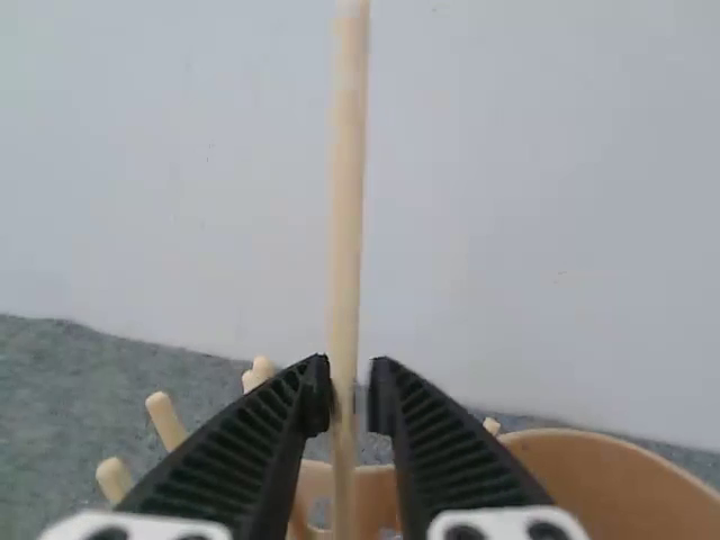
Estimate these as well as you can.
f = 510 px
I want to know how far the spot at pixel column 36, row 73 is from the camera.
1) 57.2 cm
2) 34.8 cm
2
Quick check: how far is the spot at pixel column 645, row 257 from the spot at pixel column 452, row 277?
1) 26.8 cm
2) 54.4 cm
3) 110.4 cm
4) 13.2 cm
4
Give an estimate of the distance between the spot at pixel column 36, row 73 and the spot at pixel column 276, row 275.
1) 13.5 cm
2) 21.5 cm
3) 8.5 cm
4) 34.2 cm
2
What distance separates the spot at pixel column 645, row 257 from the camera?
1) 125.0 cm
2) 18.7 cm
3) 66.3 cm
4) 35.2 cm
4
In this picture, how far from the camera is the spot at pixel column 276, row 275?
1) 146.3 cm
2) 77.0 cm
3) 40.5 cm
3
